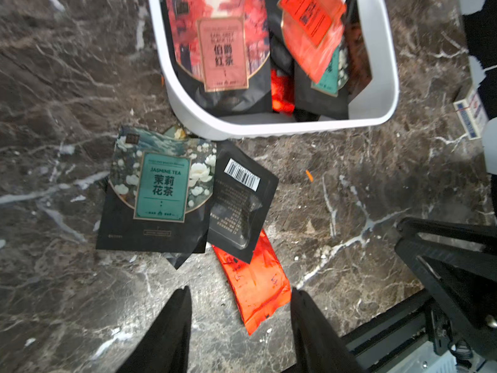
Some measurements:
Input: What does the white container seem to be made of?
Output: Smooth white plastic
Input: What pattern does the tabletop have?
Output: It has a dark brown marble pattern with pale, irregular veins.
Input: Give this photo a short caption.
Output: Tea sachets lie on a dark tabletop beside a white container holding more of them.
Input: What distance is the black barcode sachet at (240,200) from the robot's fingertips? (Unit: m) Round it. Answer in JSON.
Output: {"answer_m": 0.11}
